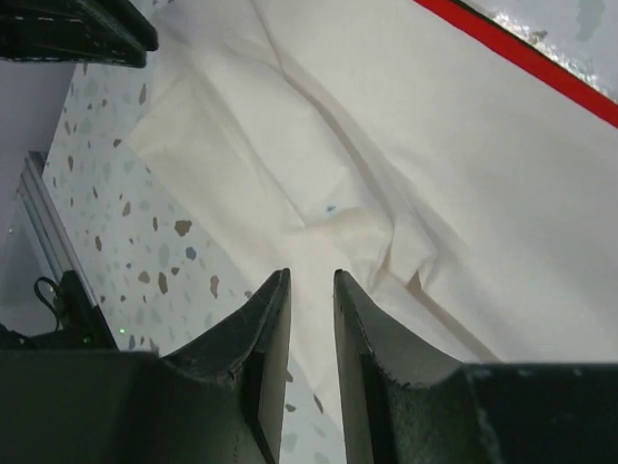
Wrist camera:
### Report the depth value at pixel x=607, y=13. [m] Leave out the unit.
0.183

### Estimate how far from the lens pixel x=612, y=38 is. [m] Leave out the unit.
0.182

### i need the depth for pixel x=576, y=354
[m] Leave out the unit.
0.200

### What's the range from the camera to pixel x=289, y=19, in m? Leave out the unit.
0.298

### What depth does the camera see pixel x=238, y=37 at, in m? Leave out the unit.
0.319

